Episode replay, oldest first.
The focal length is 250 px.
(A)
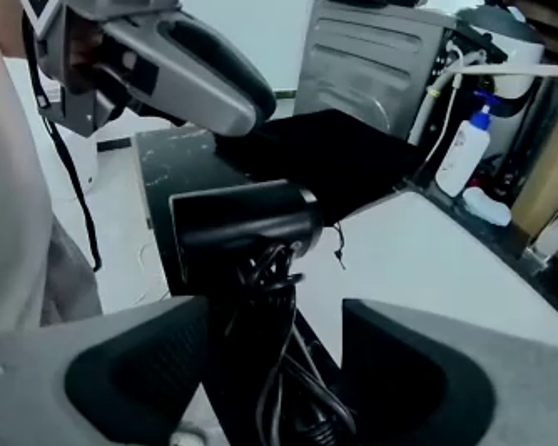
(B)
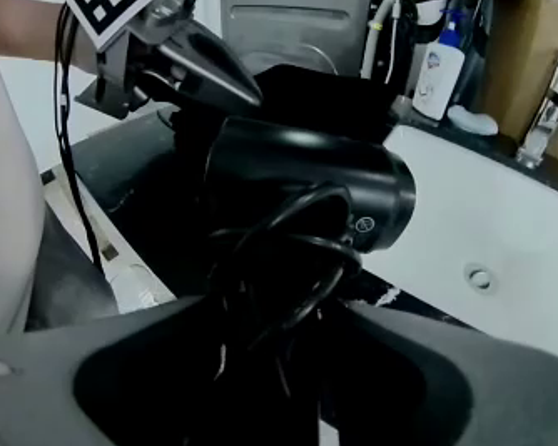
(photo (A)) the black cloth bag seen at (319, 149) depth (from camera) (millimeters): 418
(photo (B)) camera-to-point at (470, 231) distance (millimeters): 350
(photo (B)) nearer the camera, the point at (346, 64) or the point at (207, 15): point at (346, 64)
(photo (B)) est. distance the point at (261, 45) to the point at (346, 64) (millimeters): 286
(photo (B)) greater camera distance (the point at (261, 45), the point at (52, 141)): point at (52, 141)
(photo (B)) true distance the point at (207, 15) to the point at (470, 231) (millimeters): 2438
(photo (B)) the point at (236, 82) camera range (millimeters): 194
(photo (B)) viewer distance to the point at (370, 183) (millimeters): 116
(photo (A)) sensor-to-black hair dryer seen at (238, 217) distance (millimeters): 177
